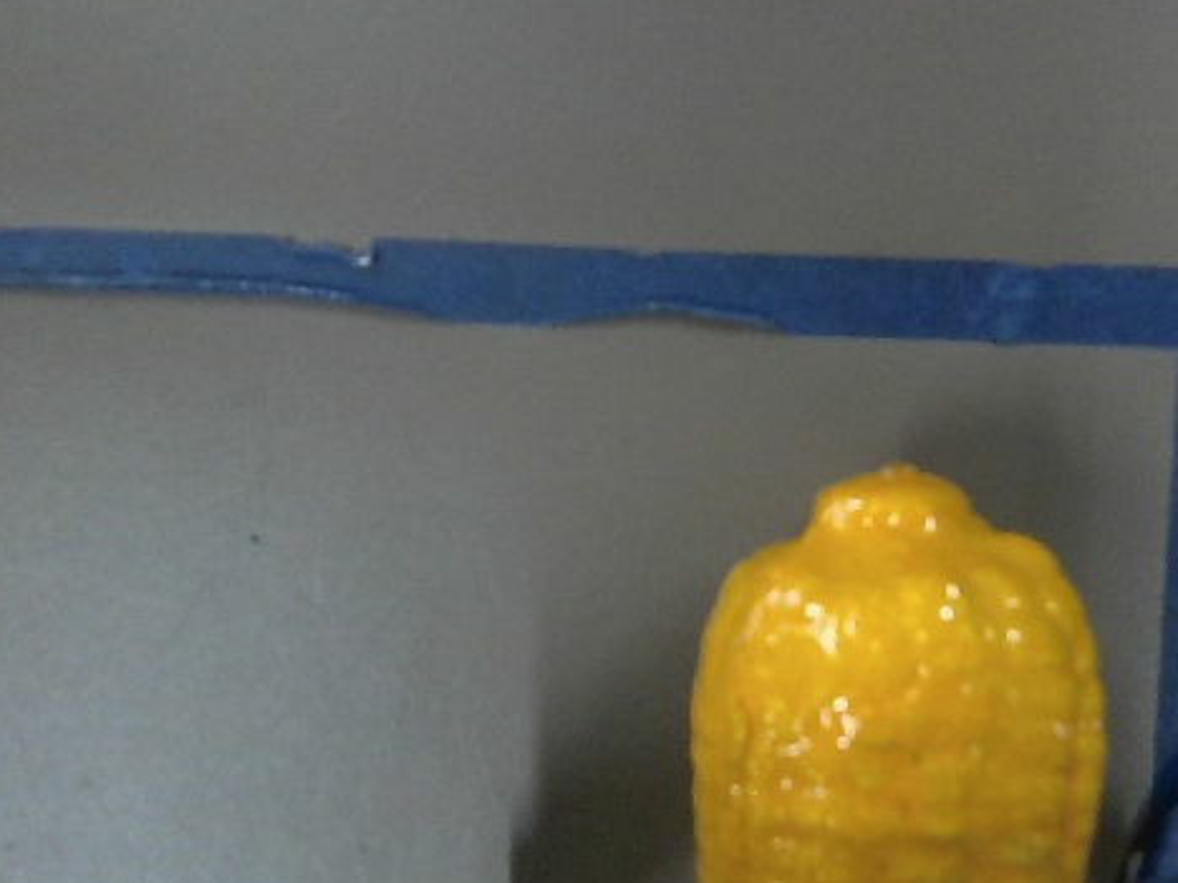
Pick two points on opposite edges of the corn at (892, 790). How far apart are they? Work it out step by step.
True span: about 4.3 cm
Edge pixels: (694, 790), (1101, 790)
Span in pixels = 1101 - 694 = 407 px
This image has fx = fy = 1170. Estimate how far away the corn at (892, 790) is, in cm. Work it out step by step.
Distance from the camera = focal length * true span / span in pixels = 1170 * 4.3 / 407 = 12.4 cm
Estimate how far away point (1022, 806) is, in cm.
11.7
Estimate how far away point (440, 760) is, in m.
0.15
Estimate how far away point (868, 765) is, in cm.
11.4
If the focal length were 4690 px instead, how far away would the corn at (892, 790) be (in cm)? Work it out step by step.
Distance from the camera = focal length * true span / span in pixels = 4690 * 4.3 / 407 = 49.6 cm
